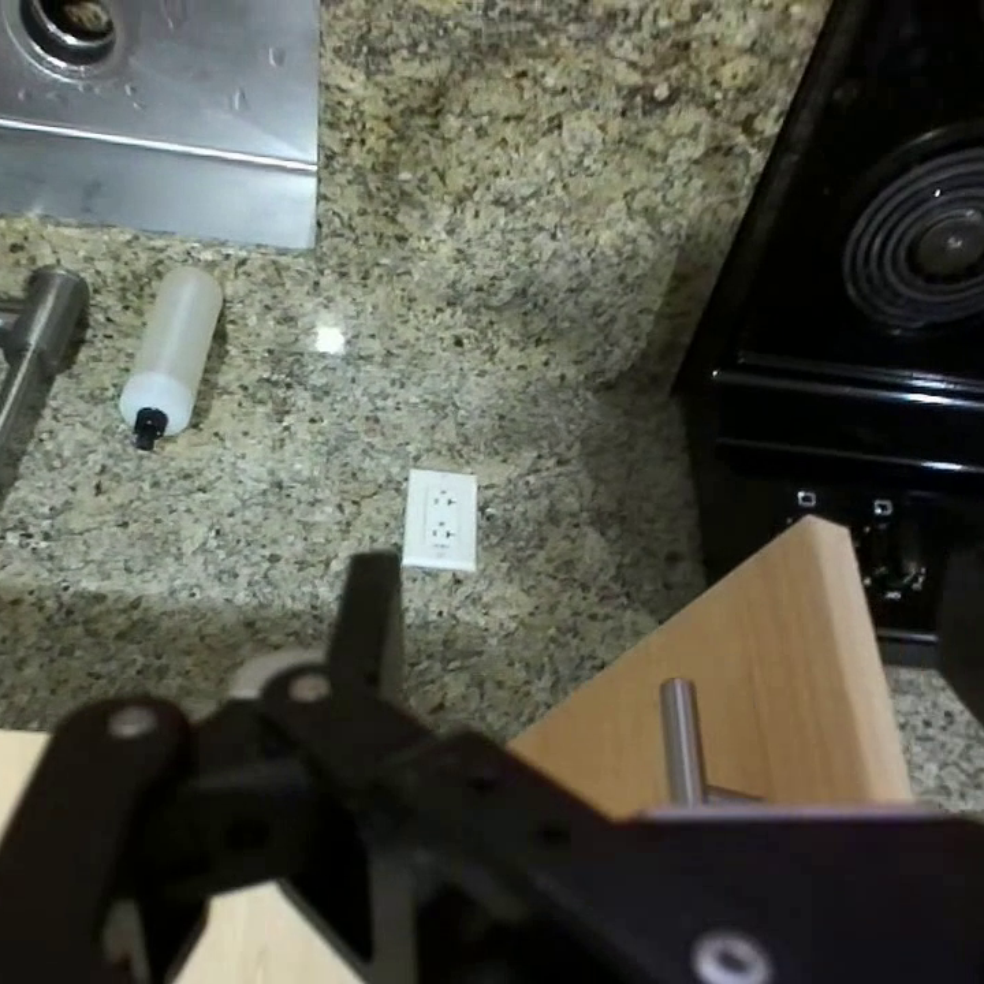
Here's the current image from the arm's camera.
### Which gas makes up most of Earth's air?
Nitrogen

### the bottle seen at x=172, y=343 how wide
around 6.1 cm

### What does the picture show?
A gripper's view of a kitchen with a granite counter, part of a sink, a black stove and an open wooden cabinet door.

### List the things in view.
A sink, a faucet, a whitish bottle, a granite countertop, a wall outlet, a black stove, a wooden cabinet door with a metal handle, and a black gripper.

